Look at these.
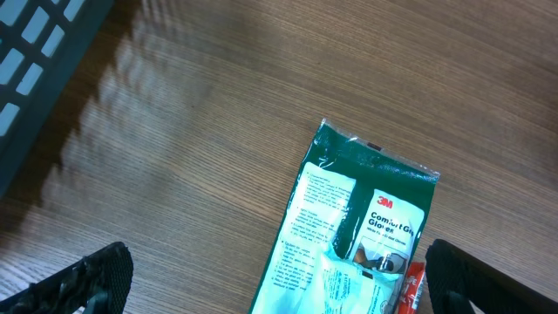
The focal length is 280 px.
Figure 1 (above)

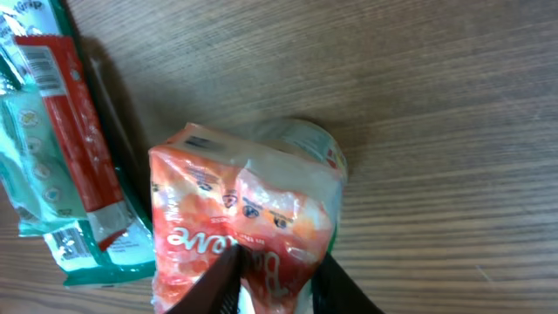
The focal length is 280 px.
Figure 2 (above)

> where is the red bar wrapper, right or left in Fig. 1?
Right
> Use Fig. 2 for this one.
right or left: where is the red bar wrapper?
Left
